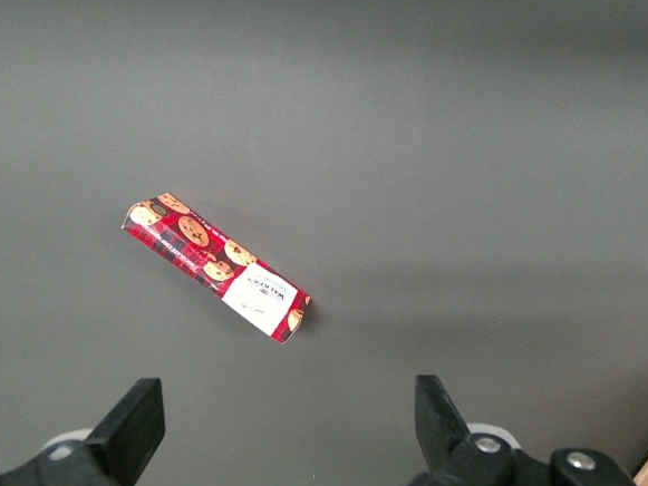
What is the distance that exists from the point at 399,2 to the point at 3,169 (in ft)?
1.719

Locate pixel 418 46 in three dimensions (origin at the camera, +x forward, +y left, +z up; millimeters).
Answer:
(509, -112, 233)

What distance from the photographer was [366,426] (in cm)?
60.5

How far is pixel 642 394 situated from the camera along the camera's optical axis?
597 mm

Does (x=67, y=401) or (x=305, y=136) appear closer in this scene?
(x=305, y=136)

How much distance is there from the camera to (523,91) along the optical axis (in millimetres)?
521

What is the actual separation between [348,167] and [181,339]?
31.4 cm

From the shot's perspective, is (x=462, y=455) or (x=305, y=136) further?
(x=305, y=136)

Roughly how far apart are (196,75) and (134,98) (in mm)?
82

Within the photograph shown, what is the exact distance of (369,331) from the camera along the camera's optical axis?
22.63 inches

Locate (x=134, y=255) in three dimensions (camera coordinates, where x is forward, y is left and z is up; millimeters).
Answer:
(550, 243, -16)

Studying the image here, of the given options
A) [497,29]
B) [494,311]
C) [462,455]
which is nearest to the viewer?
[462,455]

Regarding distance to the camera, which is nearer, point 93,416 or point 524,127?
point 524,127

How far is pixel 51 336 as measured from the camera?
568 mm

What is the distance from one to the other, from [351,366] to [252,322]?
0.516 feet

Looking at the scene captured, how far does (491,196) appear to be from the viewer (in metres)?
0.543

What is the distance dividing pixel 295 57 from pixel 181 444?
542 mm

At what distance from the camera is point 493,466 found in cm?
9.0

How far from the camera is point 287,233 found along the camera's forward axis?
549 millimetres

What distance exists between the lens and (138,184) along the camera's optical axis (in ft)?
1.761

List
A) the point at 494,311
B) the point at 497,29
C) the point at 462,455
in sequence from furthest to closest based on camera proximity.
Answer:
the point at 494,311, the point at 497,29, the point at 462,455

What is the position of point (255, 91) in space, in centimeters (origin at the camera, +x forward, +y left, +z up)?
(51.9, 8.2, 18.3)

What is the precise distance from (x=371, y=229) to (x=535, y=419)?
358 mm
